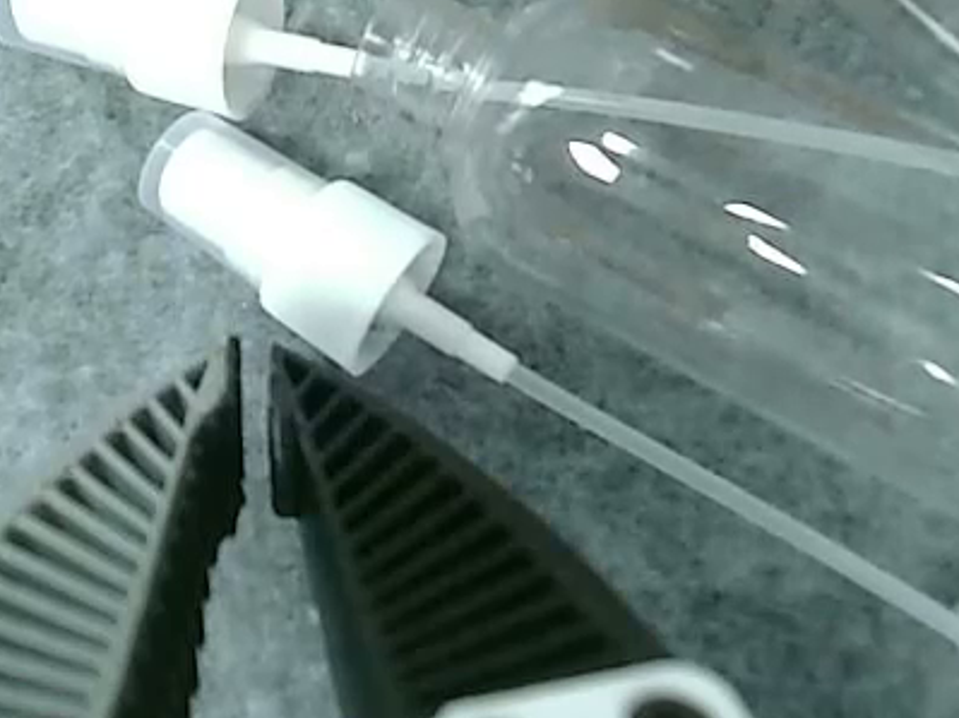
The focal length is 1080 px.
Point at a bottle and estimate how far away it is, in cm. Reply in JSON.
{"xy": [904, 298], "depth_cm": 15.0}
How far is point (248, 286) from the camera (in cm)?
18.0
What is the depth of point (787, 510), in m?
0.158
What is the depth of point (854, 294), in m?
0.152
